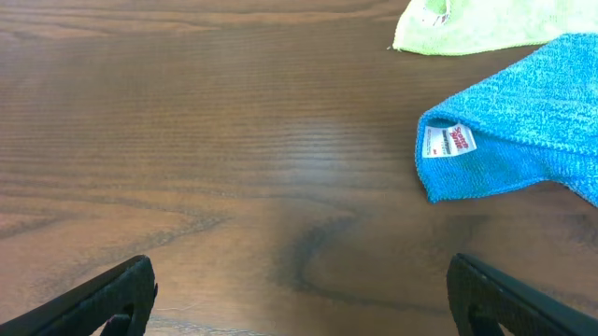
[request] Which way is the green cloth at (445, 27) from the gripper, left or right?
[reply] That's right.
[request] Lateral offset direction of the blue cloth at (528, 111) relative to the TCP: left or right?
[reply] That's right.
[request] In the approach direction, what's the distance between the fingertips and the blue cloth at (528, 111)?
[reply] 10.9 cm more.
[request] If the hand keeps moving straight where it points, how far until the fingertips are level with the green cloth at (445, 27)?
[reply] 18.8 cm in the pointing direction.
